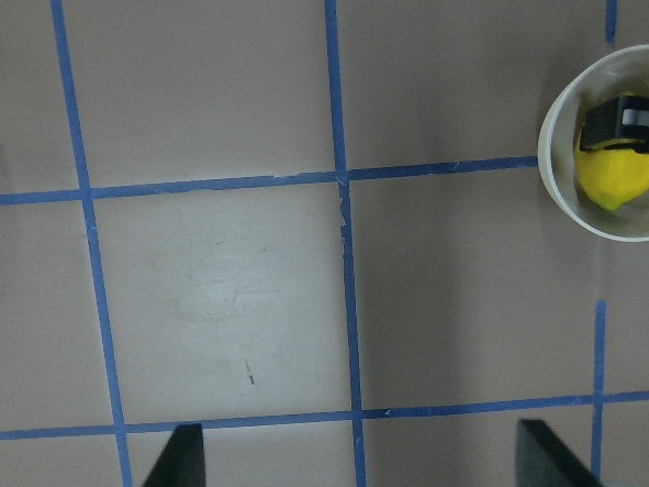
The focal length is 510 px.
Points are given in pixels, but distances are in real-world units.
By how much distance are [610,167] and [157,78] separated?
0.393 m

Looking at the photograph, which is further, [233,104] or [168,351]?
[168,351]

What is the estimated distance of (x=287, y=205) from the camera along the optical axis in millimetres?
475

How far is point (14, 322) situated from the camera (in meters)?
0.493

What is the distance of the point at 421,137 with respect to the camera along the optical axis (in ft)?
1.526

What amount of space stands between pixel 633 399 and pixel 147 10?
58.9 cm

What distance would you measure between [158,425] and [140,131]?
11.48 inches

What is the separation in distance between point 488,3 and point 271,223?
0.271m

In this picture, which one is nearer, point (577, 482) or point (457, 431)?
point (577, 482)

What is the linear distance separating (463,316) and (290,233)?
7.30 inches

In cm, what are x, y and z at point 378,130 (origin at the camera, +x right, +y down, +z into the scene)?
(4.9, -10.3, 46.4)

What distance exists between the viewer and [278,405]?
50.9 cm

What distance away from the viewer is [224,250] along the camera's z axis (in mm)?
482

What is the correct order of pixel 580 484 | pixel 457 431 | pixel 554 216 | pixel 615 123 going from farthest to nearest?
pixel 457 431 > pixel 554 216 > pixel 615 123 > pixel 580 484

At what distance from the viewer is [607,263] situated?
48.7 cm

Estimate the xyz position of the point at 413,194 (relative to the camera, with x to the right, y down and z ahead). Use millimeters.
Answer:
(82, -46, 474)

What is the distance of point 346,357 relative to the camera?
1.644 ft

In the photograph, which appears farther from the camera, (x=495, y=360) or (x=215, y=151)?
(x=495, y=360)

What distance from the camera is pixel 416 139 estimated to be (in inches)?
18.31

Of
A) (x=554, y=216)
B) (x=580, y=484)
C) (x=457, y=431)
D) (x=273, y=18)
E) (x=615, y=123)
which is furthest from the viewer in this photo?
(x=457, y=431)

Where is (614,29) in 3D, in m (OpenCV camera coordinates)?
(0.254, -0.187, 0.450)

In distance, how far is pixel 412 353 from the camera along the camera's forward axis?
50.0 cm

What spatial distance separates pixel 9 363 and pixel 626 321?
608 mm
